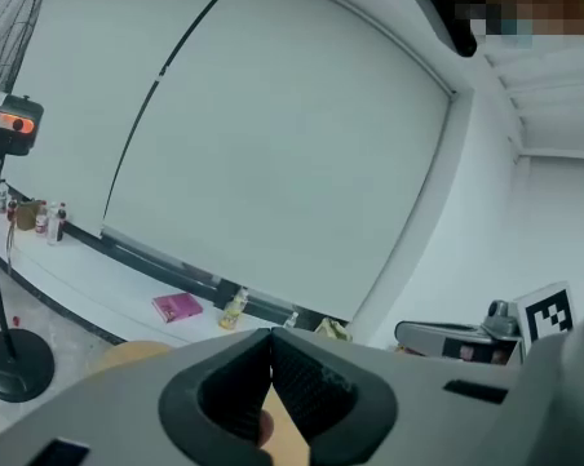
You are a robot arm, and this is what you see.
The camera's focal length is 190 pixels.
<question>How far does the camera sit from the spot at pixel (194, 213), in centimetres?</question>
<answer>92.2 centimetres</answer>
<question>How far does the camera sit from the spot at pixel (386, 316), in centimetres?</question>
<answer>115.1 centimetres</answer>
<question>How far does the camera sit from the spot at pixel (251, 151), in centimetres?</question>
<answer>93.5 centimetres</answer>
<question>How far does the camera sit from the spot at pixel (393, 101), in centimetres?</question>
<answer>107.8 centimetres</answer>
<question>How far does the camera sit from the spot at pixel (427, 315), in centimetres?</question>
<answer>125.8 centimetres</answer>
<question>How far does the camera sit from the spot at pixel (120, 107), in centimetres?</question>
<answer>69.8 centimetres</answer>
